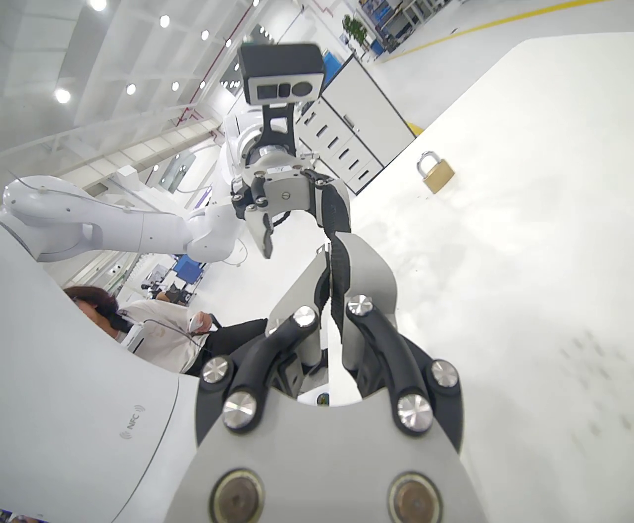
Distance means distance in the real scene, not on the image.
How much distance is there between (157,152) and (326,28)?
436.2 cm

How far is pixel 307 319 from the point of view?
0.083 m

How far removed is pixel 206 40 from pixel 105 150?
2.922m

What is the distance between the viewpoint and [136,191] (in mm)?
4125

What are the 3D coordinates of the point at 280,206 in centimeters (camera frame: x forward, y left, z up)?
(23.5, 3.6, 4.4)

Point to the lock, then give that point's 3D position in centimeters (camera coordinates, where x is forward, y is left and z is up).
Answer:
[438,173], at (36.9, -19.0, 12.3)

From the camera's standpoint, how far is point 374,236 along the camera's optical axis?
452mm

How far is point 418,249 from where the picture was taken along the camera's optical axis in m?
0.342

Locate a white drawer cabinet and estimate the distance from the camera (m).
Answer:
[347, 143], 2.106 m

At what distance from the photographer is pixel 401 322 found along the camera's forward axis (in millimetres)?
292

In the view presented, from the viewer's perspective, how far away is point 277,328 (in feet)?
0.270

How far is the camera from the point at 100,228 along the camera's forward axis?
417mm

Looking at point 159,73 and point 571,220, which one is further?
point 159,73

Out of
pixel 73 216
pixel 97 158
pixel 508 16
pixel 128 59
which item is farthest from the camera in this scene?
pixel 97 158

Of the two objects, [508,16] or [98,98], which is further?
[98,98]

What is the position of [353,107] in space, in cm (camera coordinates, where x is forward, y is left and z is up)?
(192.9, -30.1, 118.7)

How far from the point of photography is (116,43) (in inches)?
114.90

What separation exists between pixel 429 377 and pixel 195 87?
6.837 meters
